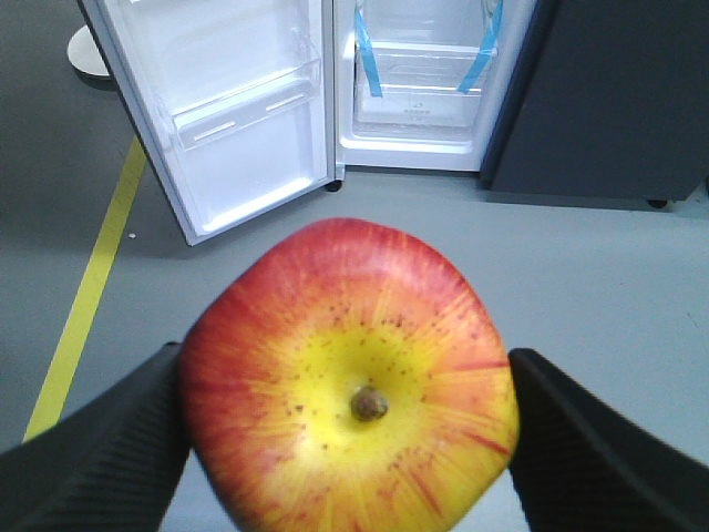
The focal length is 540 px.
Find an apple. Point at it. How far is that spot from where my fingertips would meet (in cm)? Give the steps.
Where the fingertips would meet: pixel (353, 384), depth ≈ 12.0 cm
Apple: pixel (348, 390), depth ≈ 10.4 cm
Forward = object depth − fingertip depth = 10.4 − 12.0 = -1.6 cm
Right of the fingertips ≈ -0.1 cm
Down from the fingertips ≈ -0.3 cm
Total distance = √(forward² + right² + down²) = √((-1.6)² + (-0.1)² + (-0.3)²) = 1.6 cm
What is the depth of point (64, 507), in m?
0.065
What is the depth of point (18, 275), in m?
1.253
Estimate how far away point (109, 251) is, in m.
1.290
